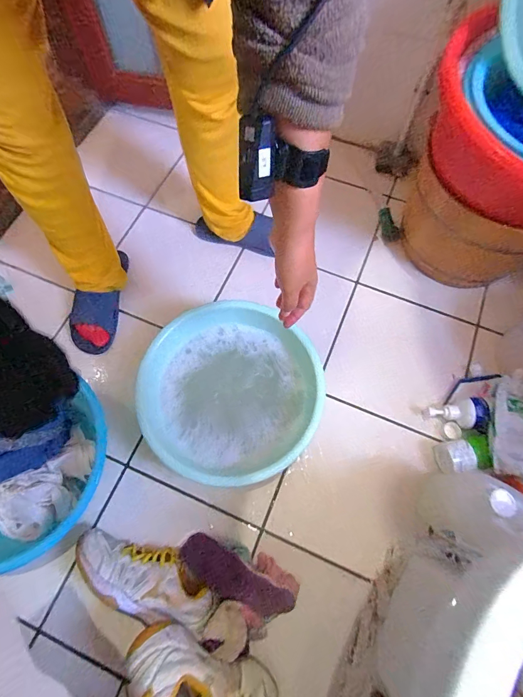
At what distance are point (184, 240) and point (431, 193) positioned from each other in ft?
2.109

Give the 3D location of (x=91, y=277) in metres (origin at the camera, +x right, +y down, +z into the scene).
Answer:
(-0.380, -0.159, 0.801)

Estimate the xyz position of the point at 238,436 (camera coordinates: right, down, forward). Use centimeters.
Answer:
(-4.7, 18.0, 73.4)

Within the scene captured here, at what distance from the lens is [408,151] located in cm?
101.0

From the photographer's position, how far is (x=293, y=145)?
351 millimetres

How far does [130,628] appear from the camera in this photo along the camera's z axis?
0.688 metres

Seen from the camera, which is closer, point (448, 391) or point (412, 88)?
point (448, 391)

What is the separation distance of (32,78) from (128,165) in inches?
25.31

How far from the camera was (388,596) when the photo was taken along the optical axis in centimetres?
67.1

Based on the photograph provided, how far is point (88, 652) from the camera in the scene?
0.639m

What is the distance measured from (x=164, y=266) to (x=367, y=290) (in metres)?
0.580

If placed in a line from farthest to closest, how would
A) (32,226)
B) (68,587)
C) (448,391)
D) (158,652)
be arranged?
(32,226), (448,391), (68,587), (158,652)

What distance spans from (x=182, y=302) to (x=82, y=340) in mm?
305

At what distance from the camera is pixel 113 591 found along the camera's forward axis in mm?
586

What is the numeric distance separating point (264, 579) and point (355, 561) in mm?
194

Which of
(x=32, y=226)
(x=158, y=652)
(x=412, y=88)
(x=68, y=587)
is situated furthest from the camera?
(x=32, y=226)

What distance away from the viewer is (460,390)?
79.6 centimetres

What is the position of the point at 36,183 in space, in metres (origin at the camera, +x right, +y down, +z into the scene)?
(-0.379, -0.278, 0.604)

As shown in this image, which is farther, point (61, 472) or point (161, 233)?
point (161, 233)

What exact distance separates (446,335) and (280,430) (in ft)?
1.559

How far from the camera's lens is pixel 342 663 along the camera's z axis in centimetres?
65.0

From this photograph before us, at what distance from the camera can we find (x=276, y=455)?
2.337ft

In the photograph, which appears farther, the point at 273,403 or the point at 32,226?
the point at 32,226
